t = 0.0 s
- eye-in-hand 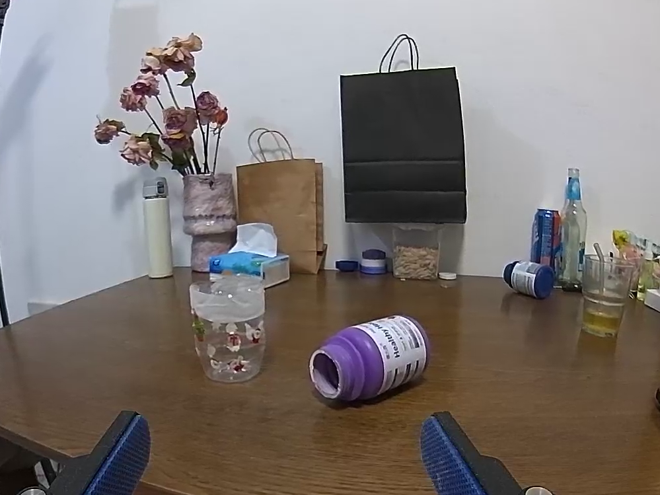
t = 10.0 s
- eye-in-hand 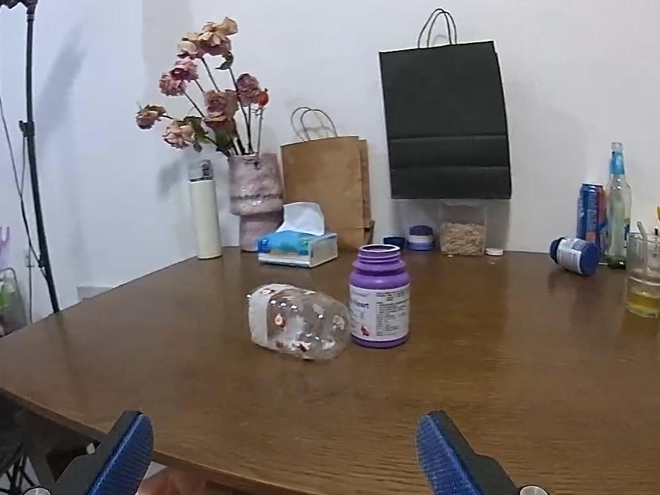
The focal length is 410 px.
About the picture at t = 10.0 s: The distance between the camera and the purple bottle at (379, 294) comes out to 15.2 inches.
